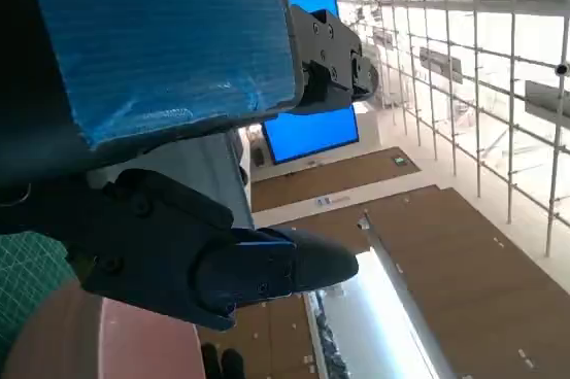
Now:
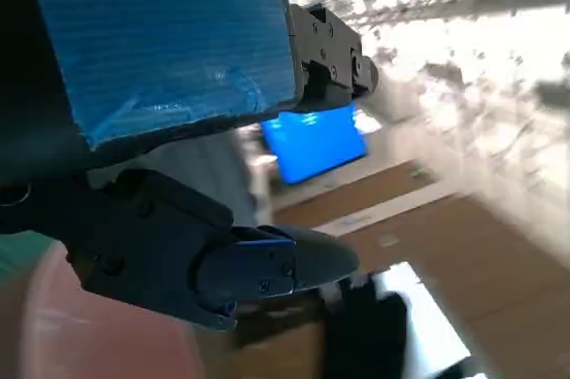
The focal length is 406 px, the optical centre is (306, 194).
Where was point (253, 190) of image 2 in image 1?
[241, 165]
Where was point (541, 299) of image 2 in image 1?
[508, 295]
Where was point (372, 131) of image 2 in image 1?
[362, 112]
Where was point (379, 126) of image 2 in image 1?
[370, 108]
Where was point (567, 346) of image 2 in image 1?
[526, 342]
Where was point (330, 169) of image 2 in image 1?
[321, 151]
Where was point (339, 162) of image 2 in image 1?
[331, 145]
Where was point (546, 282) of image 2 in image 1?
[515, 280]
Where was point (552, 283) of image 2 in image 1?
[520, 281]
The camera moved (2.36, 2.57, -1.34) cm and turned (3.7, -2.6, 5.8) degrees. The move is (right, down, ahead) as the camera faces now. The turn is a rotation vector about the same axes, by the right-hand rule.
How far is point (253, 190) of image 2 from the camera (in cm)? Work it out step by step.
Same point in image 1: (241, 165)
Lens distortion: small
With the camera's turn undone = (241, 165) rotated by (-3.7, 2.6, -5.8) degrees = (259, 197)
Disparity in y = 197 - 190 = 7 px, too small to triangulate
Estimated depth ≈ 141.9 cm
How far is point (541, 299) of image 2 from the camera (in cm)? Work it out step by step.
Same point in image 1: (508, 295)
Lens distortion: small
With the camera's turn undone = (508, 295) rotated by (-3.7, 2.6, -5.8) degrees = (546, 303)
Disparity in x = 546 - 541 = 5 px, too small to triangulate
Estimated depth ≈ 268.3 cm
